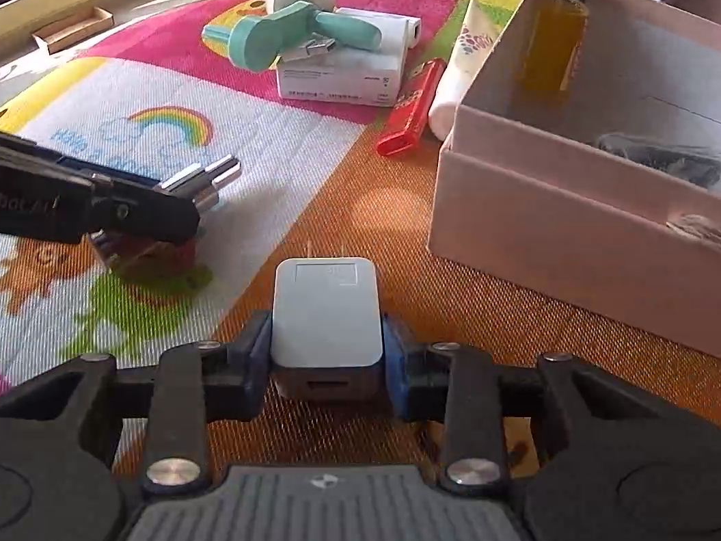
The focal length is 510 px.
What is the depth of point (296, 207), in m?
0.22
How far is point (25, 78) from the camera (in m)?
1.50
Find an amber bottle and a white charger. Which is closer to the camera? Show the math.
Amber bottle: pixel (554, 42), depth ≈ 24.9 cm
White charger: pixel (327, 319), depth ≈ 12.9 cm
Depths: 12.9 < 24.9
Closer: white charger
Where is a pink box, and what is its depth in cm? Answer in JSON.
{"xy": [626, 213], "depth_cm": 14.5}
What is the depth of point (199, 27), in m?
0.35
